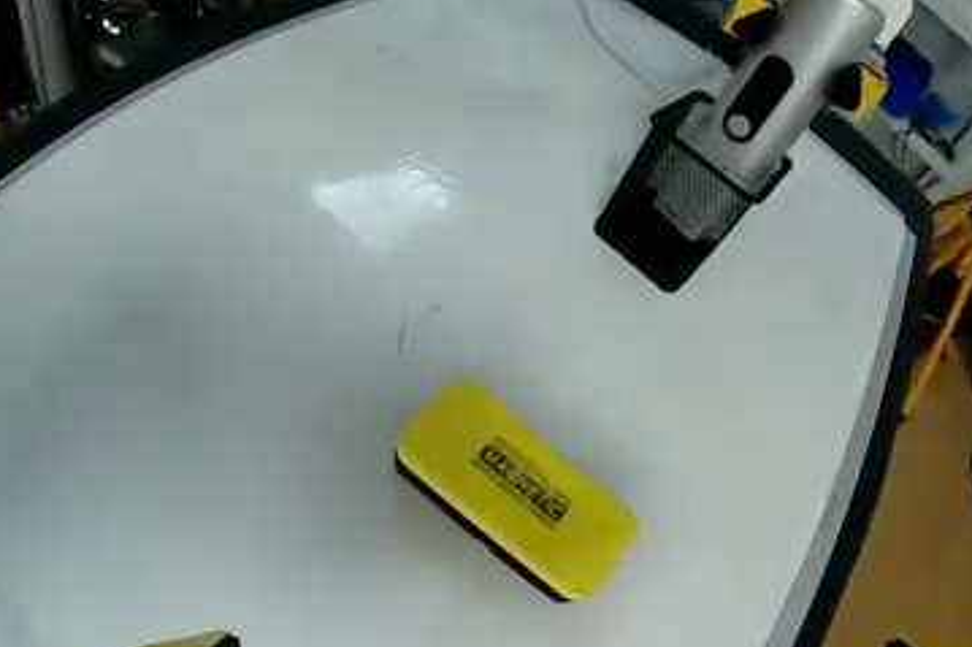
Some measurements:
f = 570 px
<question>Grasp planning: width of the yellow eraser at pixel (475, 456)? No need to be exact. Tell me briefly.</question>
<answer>That'd be about 0.05 meters.</answer>
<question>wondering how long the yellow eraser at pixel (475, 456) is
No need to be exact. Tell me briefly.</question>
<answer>That's around 0.11 meters.</answer>
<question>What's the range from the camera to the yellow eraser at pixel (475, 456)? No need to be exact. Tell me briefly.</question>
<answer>Roughly 0.24 meters from the viewpoint.</answer>
